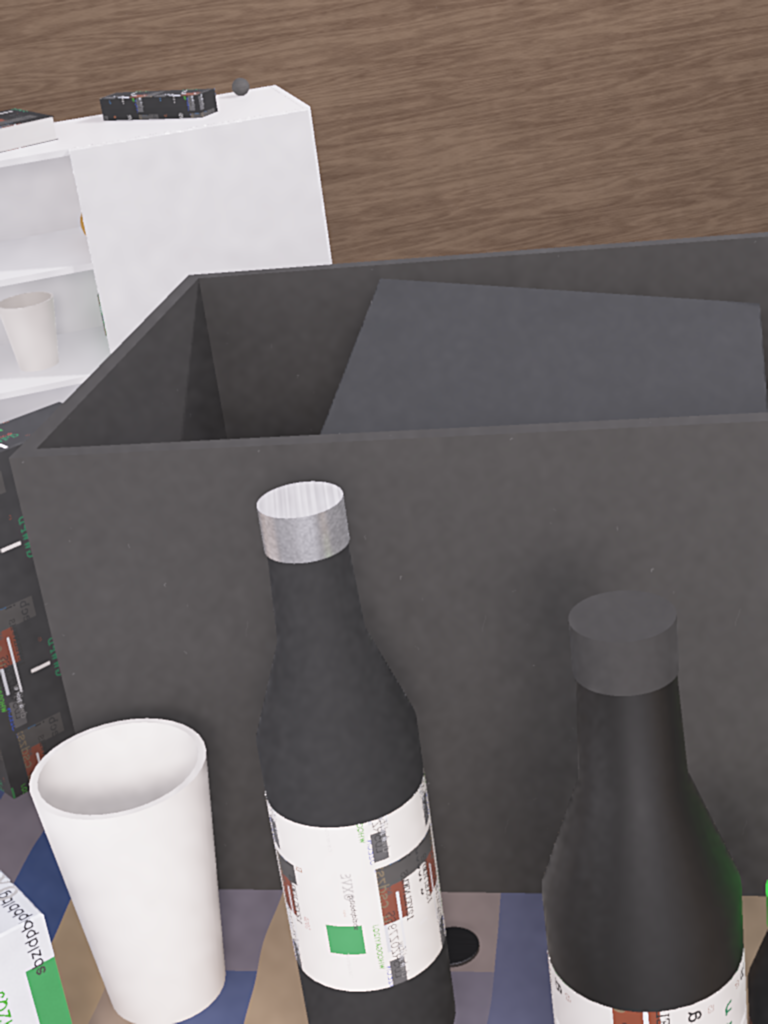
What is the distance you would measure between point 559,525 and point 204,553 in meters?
0.148

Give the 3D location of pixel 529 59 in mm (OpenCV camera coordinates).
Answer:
(381, -1183, 4064)

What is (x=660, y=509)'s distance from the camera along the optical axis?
0.599 m

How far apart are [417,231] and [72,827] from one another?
367.6 cm

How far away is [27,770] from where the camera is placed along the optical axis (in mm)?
810

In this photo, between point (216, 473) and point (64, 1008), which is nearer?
point (64, 1008)

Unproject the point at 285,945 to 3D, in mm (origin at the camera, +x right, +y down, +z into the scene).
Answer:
(-43, 189, 678)

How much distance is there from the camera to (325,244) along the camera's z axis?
2.447 meters

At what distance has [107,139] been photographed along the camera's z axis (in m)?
2.336

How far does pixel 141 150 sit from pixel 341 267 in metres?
1.567

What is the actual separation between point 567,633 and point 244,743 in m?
0.154

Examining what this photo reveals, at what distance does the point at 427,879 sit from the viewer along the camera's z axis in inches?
23.05

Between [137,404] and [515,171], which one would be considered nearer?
[137,404]

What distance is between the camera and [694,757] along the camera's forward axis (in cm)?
64.4

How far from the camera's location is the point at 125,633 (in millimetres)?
667

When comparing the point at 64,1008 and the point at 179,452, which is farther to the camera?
the point at 179,452

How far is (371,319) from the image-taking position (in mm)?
774
